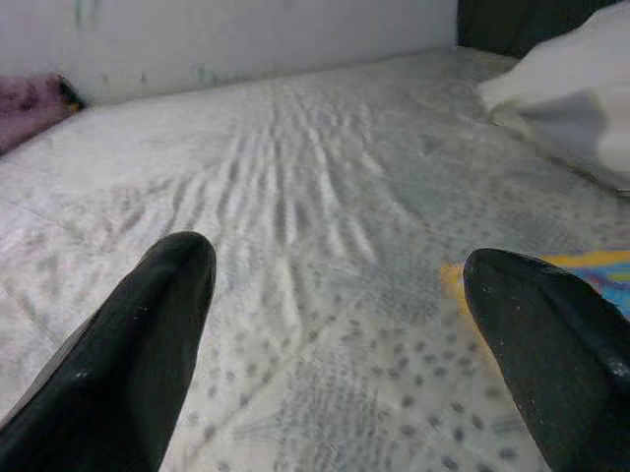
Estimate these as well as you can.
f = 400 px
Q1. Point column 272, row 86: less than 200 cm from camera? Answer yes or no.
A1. yes

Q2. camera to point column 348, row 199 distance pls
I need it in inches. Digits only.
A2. 19

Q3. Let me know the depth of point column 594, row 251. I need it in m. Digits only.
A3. 0.35

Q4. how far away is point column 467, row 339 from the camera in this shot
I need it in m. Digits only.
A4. 0.28

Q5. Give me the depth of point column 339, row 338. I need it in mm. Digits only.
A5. 296

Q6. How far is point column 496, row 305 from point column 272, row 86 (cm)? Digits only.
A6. 121

